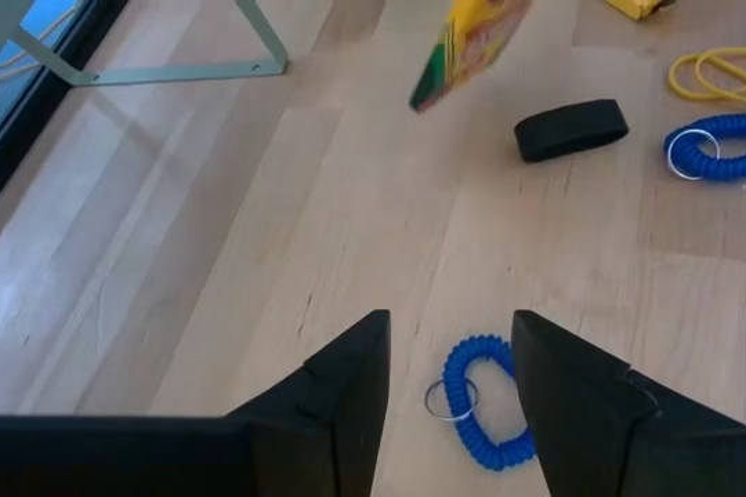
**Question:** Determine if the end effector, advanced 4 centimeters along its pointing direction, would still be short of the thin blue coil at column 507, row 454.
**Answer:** Yes

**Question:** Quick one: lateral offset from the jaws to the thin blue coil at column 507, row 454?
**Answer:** 3 centimeters to the right

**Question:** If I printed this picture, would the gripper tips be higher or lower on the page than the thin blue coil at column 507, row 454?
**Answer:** Higher

